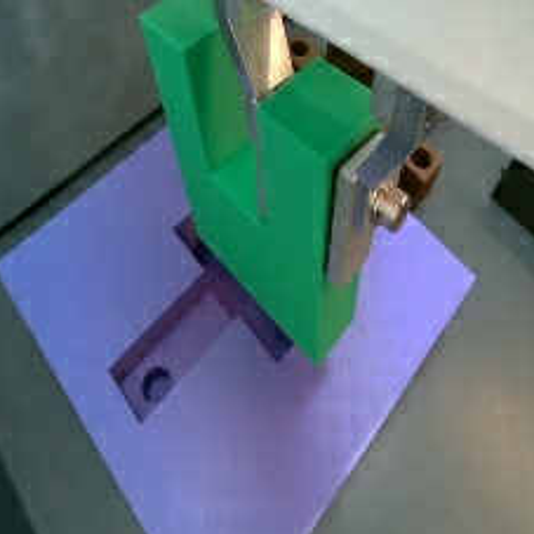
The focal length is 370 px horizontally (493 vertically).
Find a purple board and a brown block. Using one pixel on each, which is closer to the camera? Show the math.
Purple board: pixel (236, 466), depth ≈ 20.4 cm
Brown block: pixel (419, 170), depth ≈ 31.5 cm
Depths: 20.4 < 31.5
Answer: purple board
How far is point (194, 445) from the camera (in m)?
0.21
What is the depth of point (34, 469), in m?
0.25
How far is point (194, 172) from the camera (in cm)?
18.5
